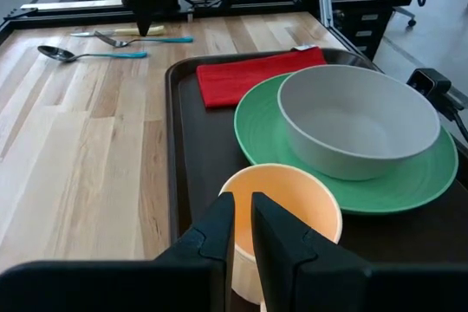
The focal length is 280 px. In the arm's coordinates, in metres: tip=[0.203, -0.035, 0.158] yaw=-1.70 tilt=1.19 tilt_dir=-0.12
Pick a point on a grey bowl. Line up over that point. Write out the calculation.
Grey bowl: at (357, 121)
Where the gripper would land: below the picture
Offset right in the picture: about 0.174 m
Offset up in the picture: about 0.249 m
Picture right, in the arm's axes = (cos(yaw), sin(yaw)) = (cos(-1.70), sin(-1.70)) = (-0.129, -0.992)
Picture up, in the arm's axes = (-sin(yaw), cos(yaw)) = (0.992, -0.129)
Move = offset right * picture right + offset up * picture up = 0.174 * (-0.129, -0.992) + 0.249 * (0.992, -0.129) = (0.225, -0.205) m
New position = tip + move = (0.203, -0.035) + (0.225, -0.205) = (0.428, -0.240) m
Distance to move = sqrt(0.225^2 + (-0.205)^2) = 0.304 m
Lined up to begin with (within 0.02 m)? 0.304 >= 0.02, so no
